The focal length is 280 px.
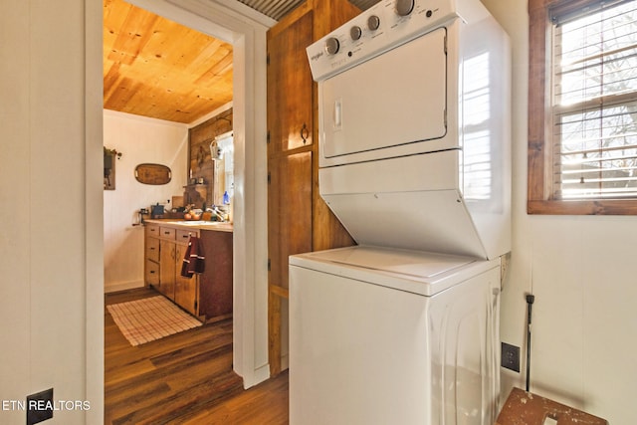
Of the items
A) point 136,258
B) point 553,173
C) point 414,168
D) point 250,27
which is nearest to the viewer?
point 414,168

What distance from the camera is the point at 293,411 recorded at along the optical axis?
123 centimetres

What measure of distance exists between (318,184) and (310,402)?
1013 mm

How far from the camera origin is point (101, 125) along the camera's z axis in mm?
1368

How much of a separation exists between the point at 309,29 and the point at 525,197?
1440mm

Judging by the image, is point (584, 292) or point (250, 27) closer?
point (584, 292)

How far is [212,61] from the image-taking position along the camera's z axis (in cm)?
265

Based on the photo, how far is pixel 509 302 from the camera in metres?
1.32

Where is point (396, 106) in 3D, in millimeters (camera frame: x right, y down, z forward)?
(294, -397, 1069)

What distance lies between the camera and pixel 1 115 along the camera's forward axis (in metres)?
1.14

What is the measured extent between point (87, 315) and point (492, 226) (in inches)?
71.6

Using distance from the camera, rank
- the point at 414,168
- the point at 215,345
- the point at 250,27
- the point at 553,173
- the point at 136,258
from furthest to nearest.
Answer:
the point at 136,258 → the point at 215,345 → the point at 250,27 → the point at 553,173 → the point at 414,168

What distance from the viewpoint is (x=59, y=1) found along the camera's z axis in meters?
1.24

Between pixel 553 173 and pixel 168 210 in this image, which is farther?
pixel 168 210

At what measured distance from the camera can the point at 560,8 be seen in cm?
117

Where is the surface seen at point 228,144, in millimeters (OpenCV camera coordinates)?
(-1240, -932, 3914)

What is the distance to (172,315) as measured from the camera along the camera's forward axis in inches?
121

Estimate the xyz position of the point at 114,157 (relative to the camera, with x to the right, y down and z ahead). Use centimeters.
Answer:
(-286, -77, 400)

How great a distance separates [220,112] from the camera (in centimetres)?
395

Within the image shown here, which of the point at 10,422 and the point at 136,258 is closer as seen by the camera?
the point at 10,422

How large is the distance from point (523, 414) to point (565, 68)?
1383 mm

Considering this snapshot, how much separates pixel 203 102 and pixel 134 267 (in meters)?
2.56

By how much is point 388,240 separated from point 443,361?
0.62m
